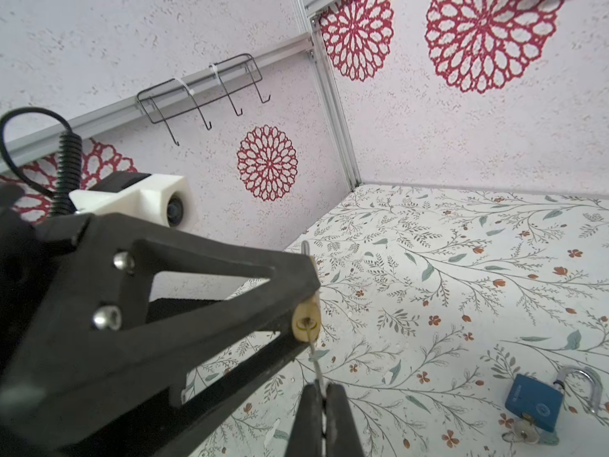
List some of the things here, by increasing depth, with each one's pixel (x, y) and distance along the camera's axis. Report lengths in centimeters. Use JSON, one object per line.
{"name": "blue padlock", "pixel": [536, 402], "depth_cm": 25.7}
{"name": "black wire hook rack", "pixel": [172, 98], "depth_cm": 51.1}

